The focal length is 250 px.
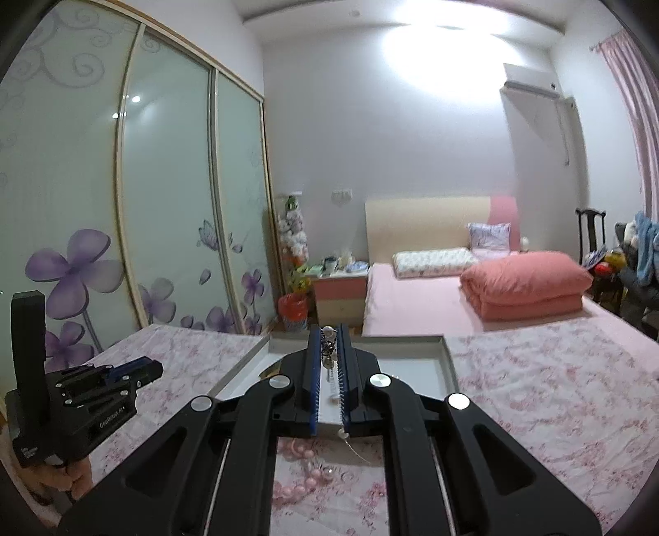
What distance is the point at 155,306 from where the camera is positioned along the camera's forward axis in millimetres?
1016

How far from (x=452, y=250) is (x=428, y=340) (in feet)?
5.893

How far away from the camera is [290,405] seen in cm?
7.2

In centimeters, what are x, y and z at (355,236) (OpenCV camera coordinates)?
(23.8, -28.6, 228.5)

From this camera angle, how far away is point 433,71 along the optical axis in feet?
5.799

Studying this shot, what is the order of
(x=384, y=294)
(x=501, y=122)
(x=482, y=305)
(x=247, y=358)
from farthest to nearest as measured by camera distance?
(x=501, y=122), (x=384, y=294), (x=482, y=305), (x=247, y=358)

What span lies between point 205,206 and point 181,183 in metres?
0.253

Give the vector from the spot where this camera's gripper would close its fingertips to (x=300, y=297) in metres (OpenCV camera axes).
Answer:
(-0.252, 0.218, 2.045)

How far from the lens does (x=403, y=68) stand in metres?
1.823

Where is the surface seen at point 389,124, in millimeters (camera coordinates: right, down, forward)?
(548, -1294, 2001)

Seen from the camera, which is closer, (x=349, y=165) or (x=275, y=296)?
(x=349, y=165)

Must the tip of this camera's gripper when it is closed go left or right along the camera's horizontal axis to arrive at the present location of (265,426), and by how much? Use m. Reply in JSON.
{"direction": "left", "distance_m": 0.019}

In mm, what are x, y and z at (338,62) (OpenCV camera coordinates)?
(94, -2040, 1929)

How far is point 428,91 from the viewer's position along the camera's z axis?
183.8 centimetres

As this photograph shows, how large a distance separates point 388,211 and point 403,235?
247 millimetres

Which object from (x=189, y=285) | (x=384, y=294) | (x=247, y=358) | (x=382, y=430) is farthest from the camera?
(x=384, y=294)

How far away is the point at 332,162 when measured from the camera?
2.185 m

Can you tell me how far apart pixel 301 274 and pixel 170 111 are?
1637 mm

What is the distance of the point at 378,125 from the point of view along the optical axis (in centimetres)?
202.2

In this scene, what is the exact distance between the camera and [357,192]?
7.219 feet

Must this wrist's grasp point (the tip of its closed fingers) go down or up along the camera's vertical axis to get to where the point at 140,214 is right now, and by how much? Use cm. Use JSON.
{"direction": "up", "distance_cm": 28.9}

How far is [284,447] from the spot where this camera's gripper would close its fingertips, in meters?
0.209

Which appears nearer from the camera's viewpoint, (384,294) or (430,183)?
(384,294)

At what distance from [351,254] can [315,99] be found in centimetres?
155.6

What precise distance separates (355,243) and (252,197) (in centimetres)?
99.4

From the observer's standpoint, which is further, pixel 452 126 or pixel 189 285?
pixel 452 126

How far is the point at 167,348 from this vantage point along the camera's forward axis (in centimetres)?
48.5
